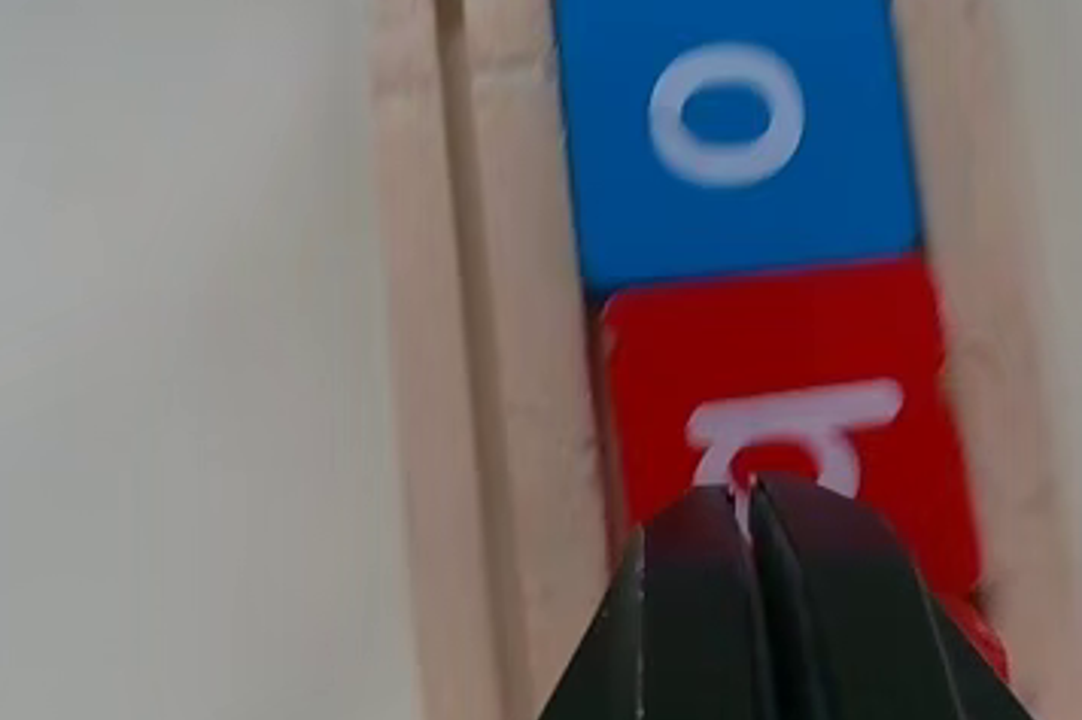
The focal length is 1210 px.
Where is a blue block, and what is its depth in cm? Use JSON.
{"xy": [733, 95], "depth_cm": 11.1}
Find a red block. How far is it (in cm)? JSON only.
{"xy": [806, 369], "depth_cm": 10.7}
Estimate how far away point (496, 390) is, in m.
0.113
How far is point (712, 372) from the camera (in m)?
0.107
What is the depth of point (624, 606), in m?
0.074
